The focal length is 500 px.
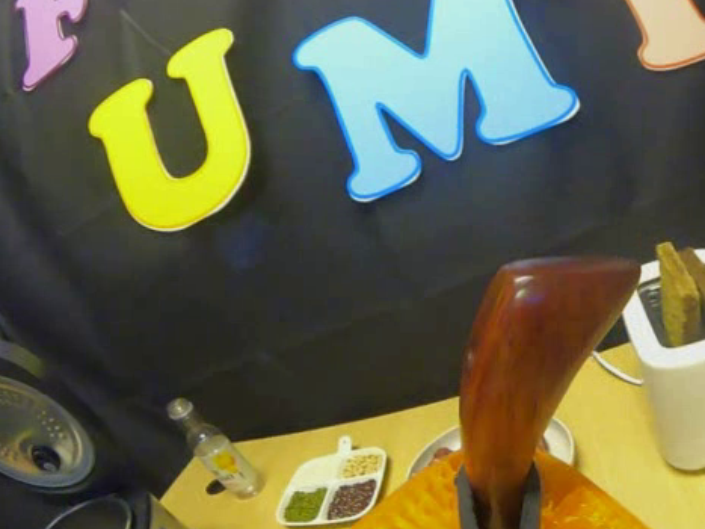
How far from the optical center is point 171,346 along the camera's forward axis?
2.877ft

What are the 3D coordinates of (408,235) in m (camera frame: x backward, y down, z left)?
(-0.712, -0.049, -0.082)

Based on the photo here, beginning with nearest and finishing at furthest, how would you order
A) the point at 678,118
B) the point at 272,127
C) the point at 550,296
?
the point at 550,296, the point at 678,118, the point at 272,127

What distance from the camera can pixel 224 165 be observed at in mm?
751

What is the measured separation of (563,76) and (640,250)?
1.040 feet

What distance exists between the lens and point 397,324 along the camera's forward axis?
0.759m

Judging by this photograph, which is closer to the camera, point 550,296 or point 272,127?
point 550,296

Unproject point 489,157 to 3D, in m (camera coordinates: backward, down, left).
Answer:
(-0.646, -0.172, -0.189)

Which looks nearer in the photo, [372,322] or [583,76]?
[583,76]

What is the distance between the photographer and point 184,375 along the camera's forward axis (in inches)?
35.26

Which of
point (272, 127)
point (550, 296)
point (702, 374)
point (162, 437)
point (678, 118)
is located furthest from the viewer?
point (162, 437)

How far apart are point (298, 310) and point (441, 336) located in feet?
0.787

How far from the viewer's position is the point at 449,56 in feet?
2.039

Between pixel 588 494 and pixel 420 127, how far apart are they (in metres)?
0.633

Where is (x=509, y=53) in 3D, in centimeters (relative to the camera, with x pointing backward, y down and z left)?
(-59.6, -34.1, -20.4)

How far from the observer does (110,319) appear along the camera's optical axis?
0.872 m

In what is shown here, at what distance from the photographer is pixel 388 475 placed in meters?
0.595

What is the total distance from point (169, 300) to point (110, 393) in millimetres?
336

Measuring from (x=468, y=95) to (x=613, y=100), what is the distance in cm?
21.2

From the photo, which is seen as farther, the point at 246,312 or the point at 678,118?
the point at 246,312

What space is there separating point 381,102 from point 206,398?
2.286 feet

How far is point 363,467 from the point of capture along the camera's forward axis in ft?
2.037

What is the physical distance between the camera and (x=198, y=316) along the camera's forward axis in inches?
33.26
